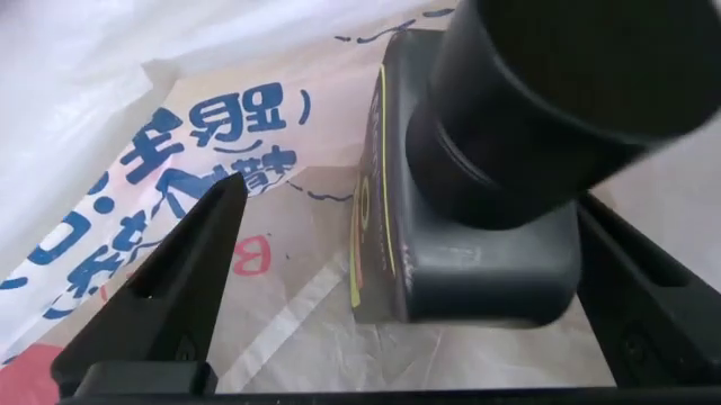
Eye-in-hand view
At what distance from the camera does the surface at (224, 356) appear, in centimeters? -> It's roughly 13.7 cm from the lens.
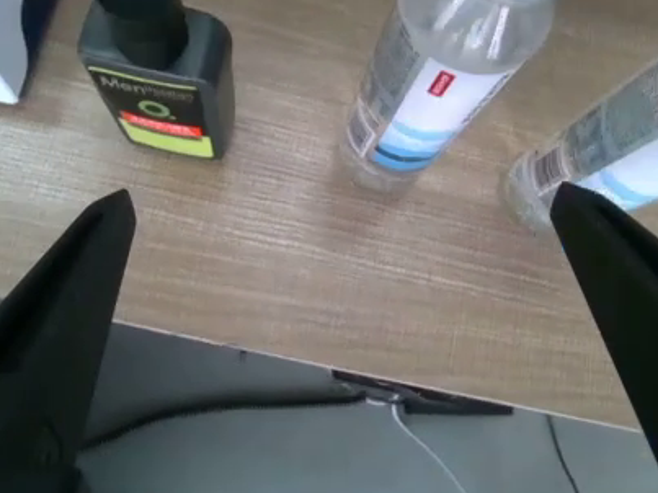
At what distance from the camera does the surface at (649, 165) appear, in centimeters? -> It's roughly 23.3 cm from the lens.
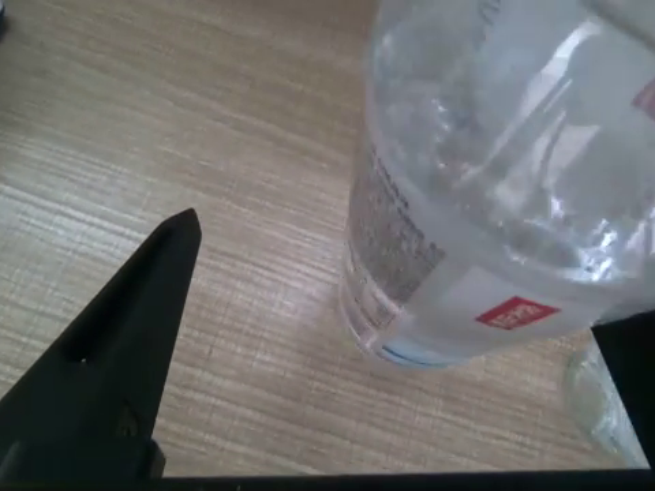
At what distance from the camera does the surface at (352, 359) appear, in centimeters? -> It's roughly 19.5 cm from the lens.
